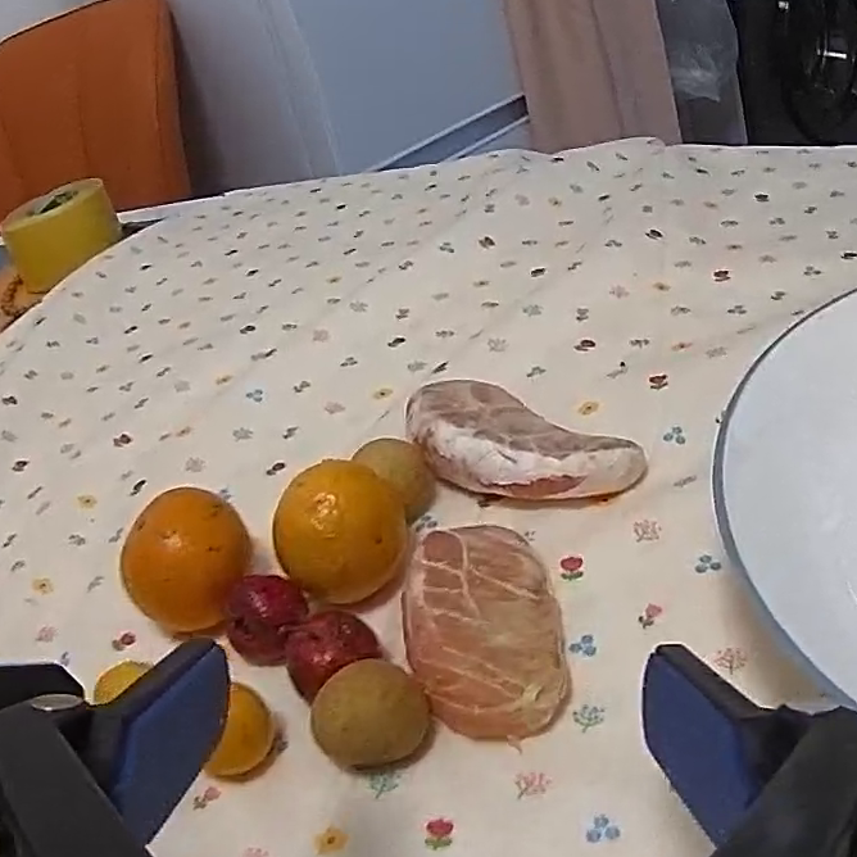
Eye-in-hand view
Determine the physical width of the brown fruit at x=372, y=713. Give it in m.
0.026m
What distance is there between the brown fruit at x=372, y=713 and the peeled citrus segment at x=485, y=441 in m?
0.103m
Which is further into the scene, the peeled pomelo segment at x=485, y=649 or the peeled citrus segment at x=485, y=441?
the peeled citrus segment
